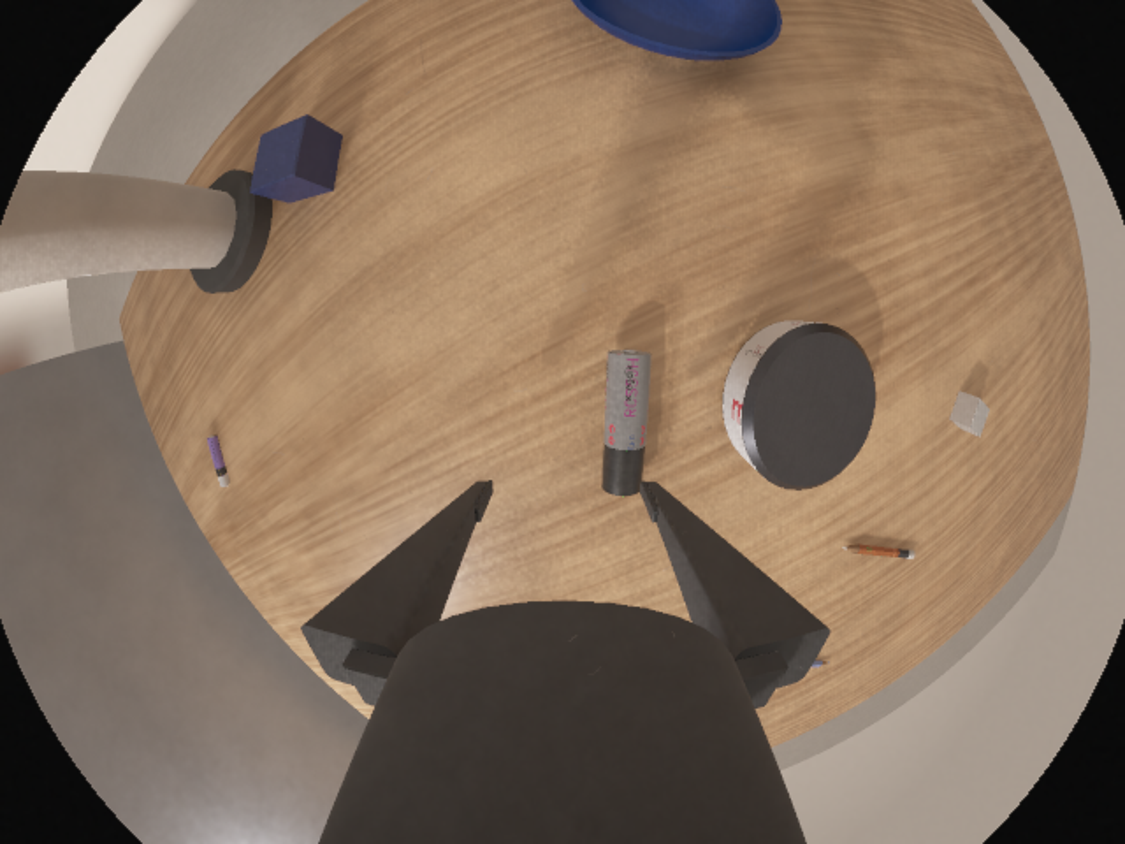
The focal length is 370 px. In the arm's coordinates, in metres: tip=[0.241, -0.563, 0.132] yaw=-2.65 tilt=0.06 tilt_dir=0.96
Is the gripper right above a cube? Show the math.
Cube: at (969, 414)
Spot straight below the gripper: (570, 452)
Gap right in the picture ~ 0.295 m
Gap up in the picture ~ 0.032 m
Picture right, in the arm's axes = (cos(yaw), sin(yaw)) = (cos(-2.65), sin(-2.65)) = (-0.882, -0.472)
Picture up, in the arm's axes = (-sin(yaw), cos(yaw)) = (0.472, -0.882)
Move = gap right * picture right + gap up * picture up = 0.295 * (-0.882, -0.472) + 0.032 * (0.472, -0.882) = (-0.245, -0.167) m
Target = tip + move = (0.241, -0.563) + (-0.245, -0.167) = (-0.004, -0.730) m
Distance to move = sqrt((-0.245)**2 + (-0.167)**2) = 0.297 m
Lined up (within 0.02 m)? 0.297 >= 0.02, so no
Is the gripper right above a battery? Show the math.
Battery: at (624, 421)
Spot straight below the gripper: (570, 452)
Gap right in the picture ~ 0.026 m
Gap up in the picture ~ 0.023 m
Picture right, in the arm's axes = (cos(yaw), sin(yaw)) = (cos(-2.65), sin(-2.65)) = (-0.882, -0.472)
Picture up, in the arm's axes = (-sin(yaw), cos(yaw)) = (0.472, -0.882)
Move = gap right * picture right + gap up * picture up = 0.026 * (-0.882, -0.472) + 0.023 * (0.472, -0.882) = (-0.012, -0.033) m
Target = tip + move = (0.241, -0.563) + (-0.012, -0.033) = (0.229, -0.596) m
Distance to move = sqrt((-0.012)**2 + (-0.033)**2) = 0.035 m
Lined up (within 0.02 m)? 0.035 >= 0.02, so no
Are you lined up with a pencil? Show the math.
Pencil: at (881, 551)
Spot straight below the gripper: (570, 452)
Gap right in the picture ~ 0.242 m
Gap up in the picture ~ -0.081 m
Picture right, in the arm's axes = (cos(yaw), sin(yaw)) = (cos(-2.65), sin(-2.65)) = (-0.882, -0.472)
Picture up, in the arm's axes = (-sin(yaw), cos(yaw)) = (0.472, -0.882)
Move = gap right * picture right + gap up * picture up = 0.242 * (-0.882, -0.472) + (-0.081) * (0.472, -0.882) = (-0.252, -0.043) m
Target = tip + move = (0.241, -0.563) + (-0.252, -0.043) = (-0.011, -0.606) m
Distance to move = sqrt((-0.252)**2 + (-0.043)**2) = 0.256 m
Lined up (within 0.02 m)? 0.256 >= 0.02, so no
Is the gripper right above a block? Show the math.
Block: at (296, 160)
Spot straight below the gripper: (570, 452)
Gap right in the picture ~ -0.139 m
Gap up in the picture ~ 0.166 m
Picture right, in the arm's axes = (cos(yaw), sin(yaw)) = (cos(-2.65), sin(-2.65)) = (-0.882, -0.472)
Picture up, in the arm's axes = (-sin(yaw), cos(yaw)) = (0.472, -0.882)
Move = gap right * picture right + gap up * picture up = -0.139 * (-0.882, -0.472) + 0.166 * (0.472, -0.882) = (0.201, -0.081) m
Target = tip + move = (0.241, -0.563) + (0.201, -0.081) = (0.442, -0.644) m
Distance to move = sqrt(0.201**2 + (-0.081)**2) = 0.217 m
Lined up (within 0.02 m)? 0.217 >= 0.02, so no
